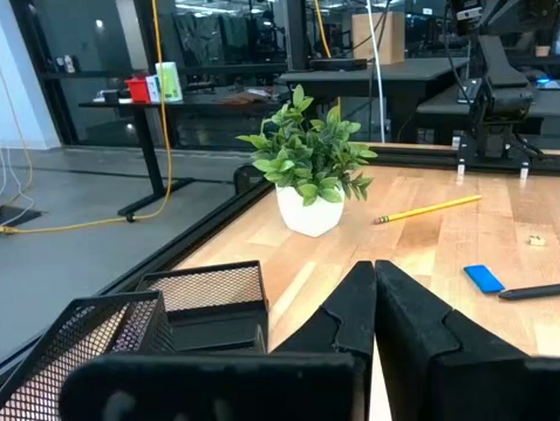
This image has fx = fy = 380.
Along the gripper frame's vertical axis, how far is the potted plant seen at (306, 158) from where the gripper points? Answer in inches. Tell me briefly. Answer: The gripper should go 1.5 inches down.
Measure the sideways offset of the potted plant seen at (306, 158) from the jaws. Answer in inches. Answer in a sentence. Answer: The TCP must translate sideways to align with the potted plant seen at (306, 158), by 1.8 inches left.
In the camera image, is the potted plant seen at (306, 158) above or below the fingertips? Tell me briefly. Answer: In the camera image, the potted plant seen at (306, 158) is above the fingertips.
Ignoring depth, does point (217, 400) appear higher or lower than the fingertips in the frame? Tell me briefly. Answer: In the frame, point (217, 400) appears lower than the fingertips.
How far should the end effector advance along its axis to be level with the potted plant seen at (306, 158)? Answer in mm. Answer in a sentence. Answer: The approach-axis offset between the TCP and the potted plant seen at (306, 158) is 353 millimetres.
